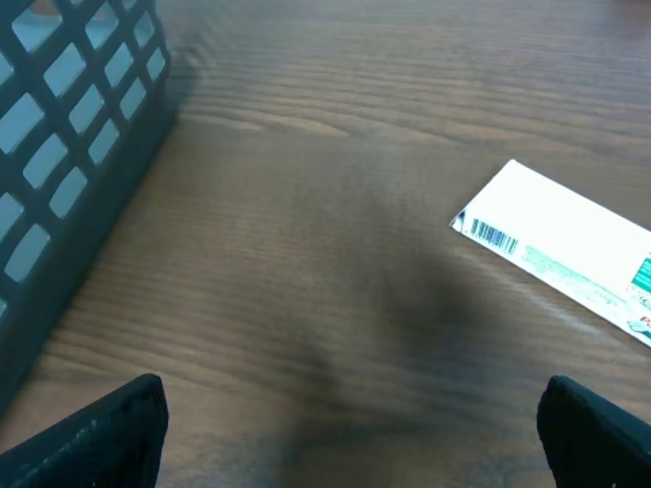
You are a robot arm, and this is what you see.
Between the surface at x=543, y=182 and the surface at x=354, y=461, what's the distance? Reply in plain English.
=> I get 6.9 in.
Looking at this photo, is the surface at x=109, y=164 or the surface at x=499, y=53 farther from where the picture was taken? Reply in plain English.
=> The surface at x=499, y=53 lies farther out.
What's the z-distance of the surface at x=354, y=461 from the camera? Reply in plain English.
=> The camera is 7.6 in from the surface at x=354, y=461.
How far is the surface at x=494, y=258 from me, looking through this camera? Reply in plain English.
=> Close to 9.5 in.
ok so the surface at x=543, y=182 and the surface at x=267, y=79, which one is further away from the camera in this shot
Reply in plain English.
=> The surface at x=267, y=79 is more distant.
What's the camera's distance to the surface at x=92, y=72? Reply in plain English.
=> 8.8 in.
distance the surface at x=92, y=72 and the surface at x=499, y=53
Reply in plain English.
=> The distance is about 11.2 in.
Between the surface at x=267, y=79 and the surface at x=109, y=164, what's the distance? Reply in plain English.
=> It comes to 5.7 in.
